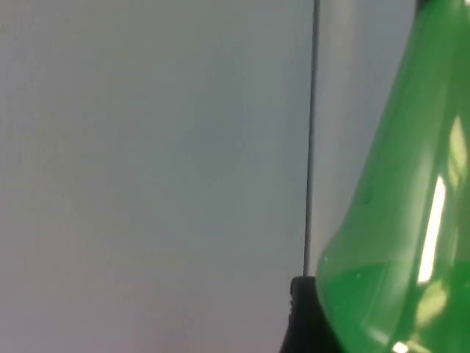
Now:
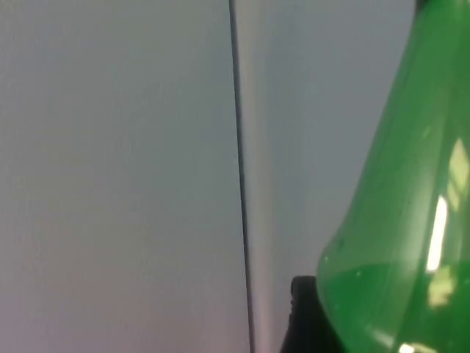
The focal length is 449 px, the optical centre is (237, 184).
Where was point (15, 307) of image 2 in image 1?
out of view
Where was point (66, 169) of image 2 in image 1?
out of view
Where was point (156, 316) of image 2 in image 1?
out of view
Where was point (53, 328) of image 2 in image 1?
out of view
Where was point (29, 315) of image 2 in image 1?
out of view
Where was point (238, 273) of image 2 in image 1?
out of view
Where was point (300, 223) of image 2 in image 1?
out of view
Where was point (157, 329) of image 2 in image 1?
out of view
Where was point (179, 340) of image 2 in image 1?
out of view
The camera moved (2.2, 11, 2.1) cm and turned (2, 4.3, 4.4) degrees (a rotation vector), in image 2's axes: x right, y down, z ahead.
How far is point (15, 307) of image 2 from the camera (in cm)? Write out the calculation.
Same point in image 1: out of view, so can't triangulate
Depth by eye ≈ 20.9 cm
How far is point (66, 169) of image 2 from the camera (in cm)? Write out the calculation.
Same point in image 1: out of view, so can't triangulate
Depth by eye ≈ 20.3 cm
